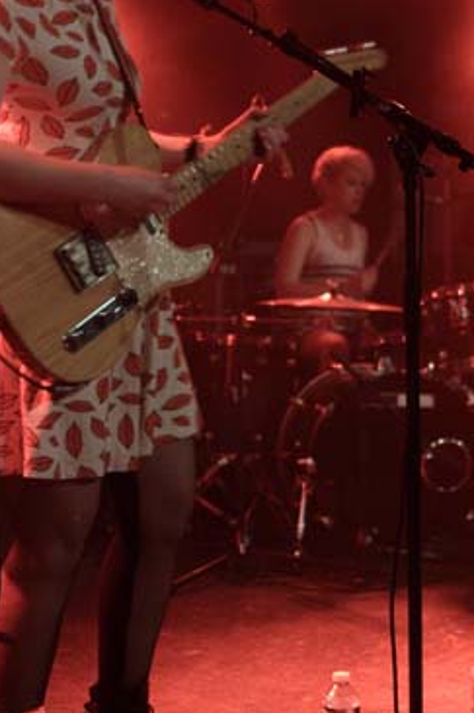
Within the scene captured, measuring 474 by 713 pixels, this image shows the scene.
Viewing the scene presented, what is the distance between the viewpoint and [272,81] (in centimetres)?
918

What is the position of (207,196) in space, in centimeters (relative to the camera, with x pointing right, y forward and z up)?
(-20, 939, 107)

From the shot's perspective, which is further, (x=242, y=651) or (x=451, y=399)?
(x=451, y=399)

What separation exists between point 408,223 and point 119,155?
0.60 metres

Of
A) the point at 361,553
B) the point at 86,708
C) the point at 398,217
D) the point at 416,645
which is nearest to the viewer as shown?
the point at 416,645

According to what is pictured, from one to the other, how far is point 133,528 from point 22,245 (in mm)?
769

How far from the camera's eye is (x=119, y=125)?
2806 millimetres

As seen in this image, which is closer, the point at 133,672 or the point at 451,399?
the point at 133,672

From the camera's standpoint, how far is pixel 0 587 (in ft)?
8.98

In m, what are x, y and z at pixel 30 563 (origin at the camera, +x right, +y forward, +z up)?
(-0.40, 2.71, -0.40)

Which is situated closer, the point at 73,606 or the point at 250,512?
the point at 73,606

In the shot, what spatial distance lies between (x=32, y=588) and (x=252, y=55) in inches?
273

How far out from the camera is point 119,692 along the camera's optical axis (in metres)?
3.09

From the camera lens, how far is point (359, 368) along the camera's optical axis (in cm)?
618

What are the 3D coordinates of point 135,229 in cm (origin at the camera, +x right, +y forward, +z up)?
(-20, 279, 25)

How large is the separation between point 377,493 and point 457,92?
3174 mm

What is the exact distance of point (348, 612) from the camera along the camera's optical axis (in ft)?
16.3

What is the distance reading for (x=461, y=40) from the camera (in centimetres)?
851

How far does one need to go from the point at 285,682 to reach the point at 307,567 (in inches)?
72.7

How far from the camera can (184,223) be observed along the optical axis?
30.0 ft

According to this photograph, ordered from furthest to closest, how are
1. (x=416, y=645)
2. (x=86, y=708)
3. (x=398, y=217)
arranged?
1. (x=398, y=217)
2. (x=86, y=708)
3. (x=416, y=645)

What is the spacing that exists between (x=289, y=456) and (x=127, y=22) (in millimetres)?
3954

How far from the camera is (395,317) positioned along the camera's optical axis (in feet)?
21.8
